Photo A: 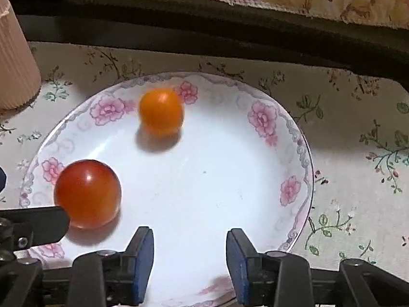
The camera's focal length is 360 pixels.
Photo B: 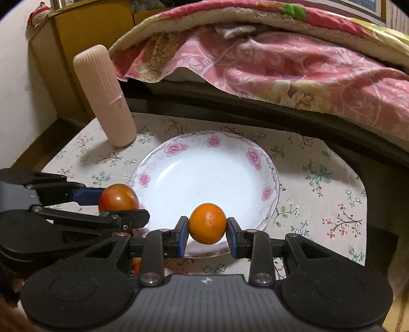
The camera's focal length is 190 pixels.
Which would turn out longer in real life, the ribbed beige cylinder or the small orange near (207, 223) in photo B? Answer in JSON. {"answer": "ribbed beige cylinder"}
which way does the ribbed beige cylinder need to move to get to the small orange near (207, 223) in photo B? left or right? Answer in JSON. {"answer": "right"}
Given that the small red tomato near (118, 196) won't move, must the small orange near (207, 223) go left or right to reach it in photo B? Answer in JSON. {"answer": "left"}
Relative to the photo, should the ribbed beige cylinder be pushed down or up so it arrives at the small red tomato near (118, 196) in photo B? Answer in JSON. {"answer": "down"}
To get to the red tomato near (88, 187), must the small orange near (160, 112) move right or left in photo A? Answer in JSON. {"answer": "left"}
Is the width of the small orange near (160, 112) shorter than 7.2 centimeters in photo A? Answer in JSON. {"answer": true}
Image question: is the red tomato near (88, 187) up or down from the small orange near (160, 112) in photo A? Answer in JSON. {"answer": "down"}
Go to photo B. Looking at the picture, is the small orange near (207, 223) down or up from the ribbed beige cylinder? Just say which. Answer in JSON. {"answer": "down"}
